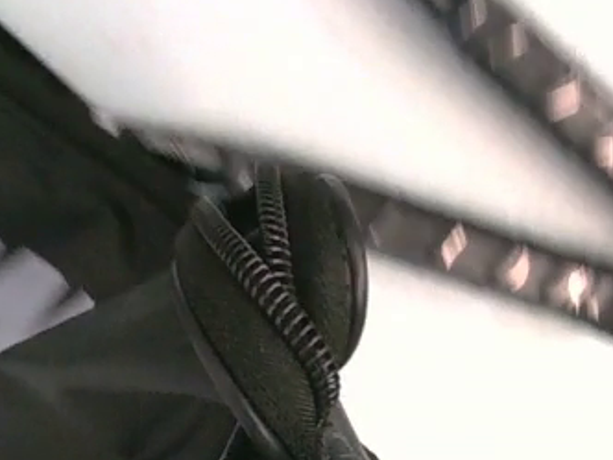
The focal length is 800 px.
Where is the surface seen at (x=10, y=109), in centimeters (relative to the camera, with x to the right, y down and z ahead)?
(-10.4, -4.1, 28.4)

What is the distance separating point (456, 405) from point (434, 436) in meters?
0.016

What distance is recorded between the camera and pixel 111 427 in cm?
16.4

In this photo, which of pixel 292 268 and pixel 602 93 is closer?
pixel 292 268

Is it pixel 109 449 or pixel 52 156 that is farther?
pixel 52 156

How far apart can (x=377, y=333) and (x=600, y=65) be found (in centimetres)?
12.9

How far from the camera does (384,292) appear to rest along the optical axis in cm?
30.5

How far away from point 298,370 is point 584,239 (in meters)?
0.213

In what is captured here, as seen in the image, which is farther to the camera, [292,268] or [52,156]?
[52,156]

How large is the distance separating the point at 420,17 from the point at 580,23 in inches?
2.31

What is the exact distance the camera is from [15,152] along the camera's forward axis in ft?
0.944

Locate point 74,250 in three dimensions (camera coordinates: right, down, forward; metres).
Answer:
(-0.086, 0.008, 0.296)

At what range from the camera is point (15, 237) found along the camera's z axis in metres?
0.295

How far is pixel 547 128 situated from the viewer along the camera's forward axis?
0.936ft

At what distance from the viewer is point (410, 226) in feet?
0.983

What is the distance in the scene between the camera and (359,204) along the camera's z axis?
0.969ft

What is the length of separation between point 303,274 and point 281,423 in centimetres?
2.6

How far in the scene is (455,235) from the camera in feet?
0.993

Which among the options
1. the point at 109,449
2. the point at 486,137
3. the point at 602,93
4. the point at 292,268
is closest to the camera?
the point at 292,268

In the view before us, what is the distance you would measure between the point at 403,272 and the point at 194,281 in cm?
18.3

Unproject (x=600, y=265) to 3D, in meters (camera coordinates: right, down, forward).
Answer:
(0.114, 0.014, 0.307)

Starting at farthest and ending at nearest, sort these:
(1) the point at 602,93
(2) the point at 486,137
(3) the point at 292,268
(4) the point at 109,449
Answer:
1. (2) the point at 486,137
2. (1) the point at 602,93
3. (4) the point at 109,449
4. (3) the point at 292,268

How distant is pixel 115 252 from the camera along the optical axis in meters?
0.297
